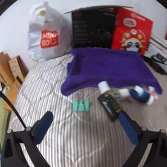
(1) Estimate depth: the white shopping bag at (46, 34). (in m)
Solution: About 0.264 m from the camera.
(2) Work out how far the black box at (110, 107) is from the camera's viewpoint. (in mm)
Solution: The black box at (110, 107) sits about 175 mm away.
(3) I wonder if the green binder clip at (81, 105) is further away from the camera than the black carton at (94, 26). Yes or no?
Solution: No
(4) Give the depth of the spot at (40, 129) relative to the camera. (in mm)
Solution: 67 mm from the camera.
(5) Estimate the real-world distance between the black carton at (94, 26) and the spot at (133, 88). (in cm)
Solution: 32.4 cm
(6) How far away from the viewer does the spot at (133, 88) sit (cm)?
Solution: Its depth is about 22.3 cm.
